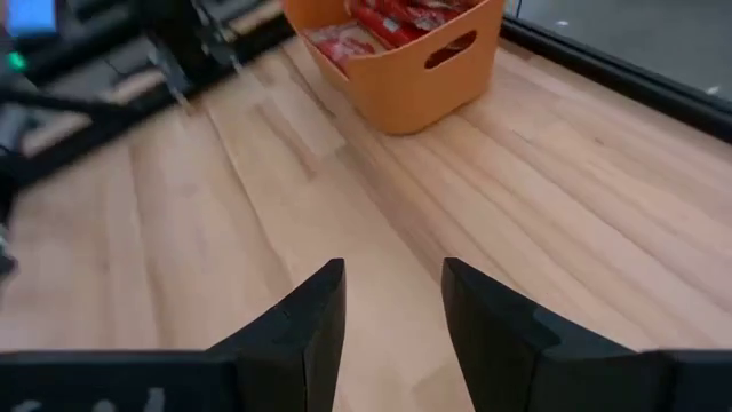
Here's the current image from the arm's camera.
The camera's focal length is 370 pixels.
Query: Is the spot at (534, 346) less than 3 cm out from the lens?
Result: no
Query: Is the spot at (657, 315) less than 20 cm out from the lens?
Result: no
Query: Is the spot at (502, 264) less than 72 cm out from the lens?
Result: yes
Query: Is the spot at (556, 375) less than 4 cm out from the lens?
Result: no
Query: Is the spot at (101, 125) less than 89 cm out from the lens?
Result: yes
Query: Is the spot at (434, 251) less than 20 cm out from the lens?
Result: no
